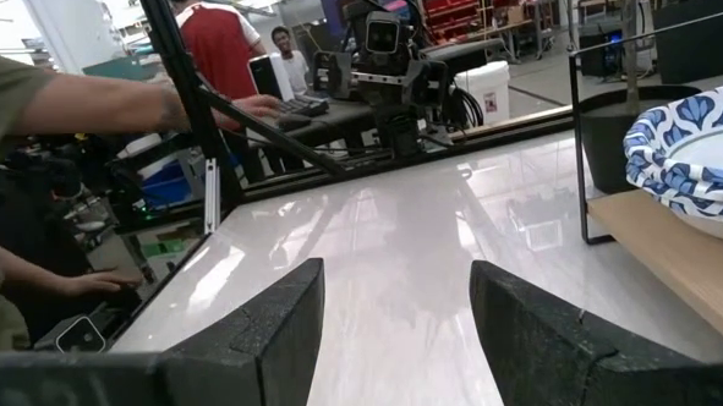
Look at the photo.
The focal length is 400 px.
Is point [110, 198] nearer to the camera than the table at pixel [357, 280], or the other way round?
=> the table at pixel [357, 280]
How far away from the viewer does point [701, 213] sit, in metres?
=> 0.249 metres
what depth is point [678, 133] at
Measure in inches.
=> 13.5 inches
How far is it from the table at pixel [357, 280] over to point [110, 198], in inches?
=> 25.7 inches
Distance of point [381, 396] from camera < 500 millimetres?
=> yep
